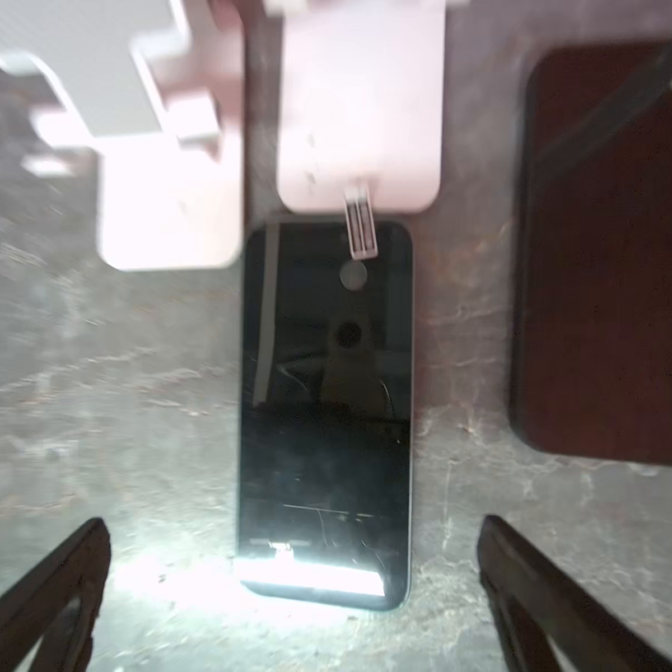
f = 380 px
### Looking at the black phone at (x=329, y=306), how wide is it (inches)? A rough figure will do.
3 in

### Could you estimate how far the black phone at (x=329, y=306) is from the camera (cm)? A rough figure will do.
15 cm

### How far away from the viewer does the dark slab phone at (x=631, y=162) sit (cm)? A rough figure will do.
14 cm

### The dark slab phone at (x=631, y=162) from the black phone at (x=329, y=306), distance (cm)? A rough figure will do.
12 cm

